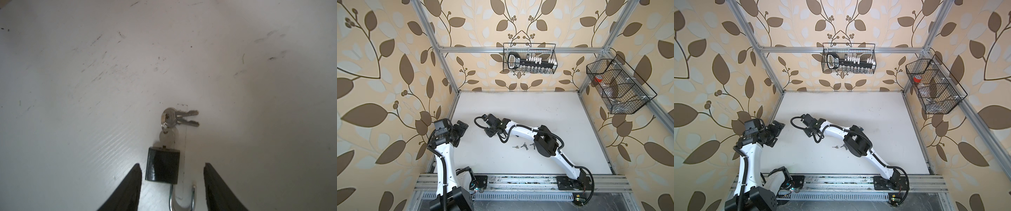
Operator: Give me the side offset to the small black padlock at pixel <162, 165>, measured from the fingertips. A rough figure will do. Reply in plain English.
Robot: 9mm left, roughly.
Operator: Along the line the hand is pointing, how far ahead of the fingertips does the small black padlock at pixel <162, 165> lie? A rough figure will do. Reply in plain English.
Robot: 15mm in the pointing direction.
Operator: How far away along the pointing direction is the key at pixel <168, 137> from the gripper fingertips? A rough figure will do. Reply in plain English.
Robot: That'd be 36mm.
